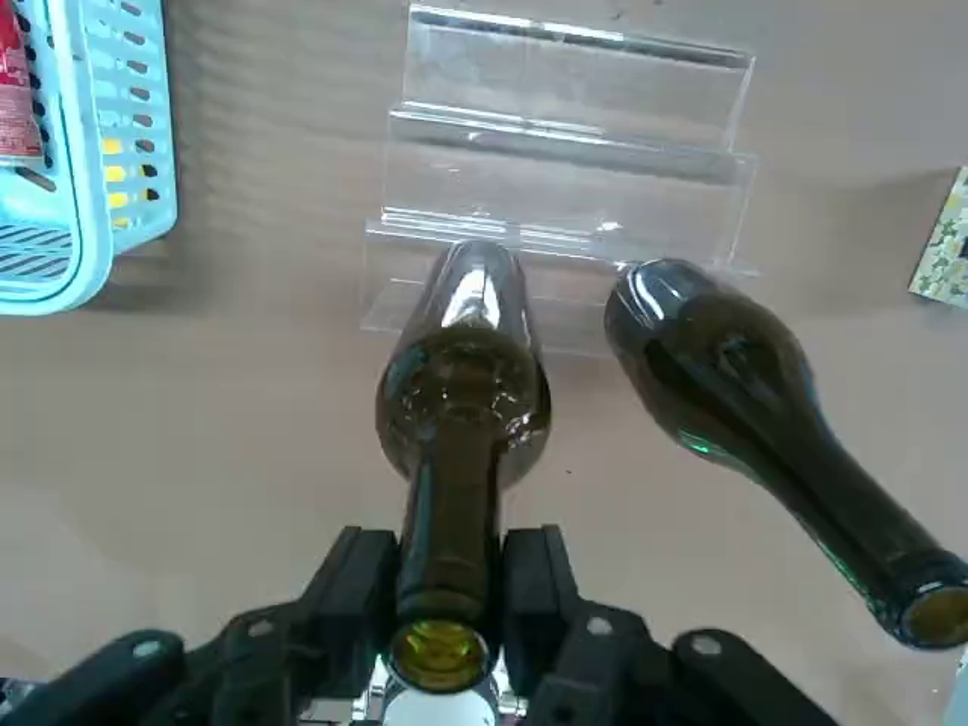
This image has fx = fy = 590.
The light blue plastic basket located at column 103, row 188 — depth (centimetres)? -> 37.7
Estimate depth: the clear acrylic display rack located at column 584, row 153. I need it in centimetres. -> 52.8
